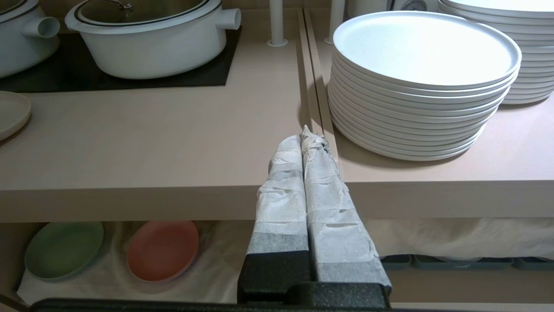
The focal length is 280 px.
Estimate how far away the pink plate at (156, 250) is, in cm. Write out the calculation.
Physical span ≈ 19.6 cm
Endpoints: (127, 251), (198, 250)
Span in pixels = √((198 - 127)² + (251 - 250)²) = 71 px
Depth = focal length · physical span / span in pixels = 280 · 19.6 / 71 = 77.3 cm
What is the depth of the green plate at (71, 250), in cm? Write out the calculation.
Physical span ≈ 20.0 cm
Endpoints: (25, 251), (101, 250)
Span in pixels = √((101 - 25)² + (251 - 250)²) = 76 px
Depth = focal length · physical span / span in pixels = 280 · 20.0 / 76 = 73.7 cm
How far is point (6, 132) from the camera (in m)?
0.470
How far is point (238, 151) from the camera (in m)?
0.427
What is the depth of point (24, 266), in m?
0.768
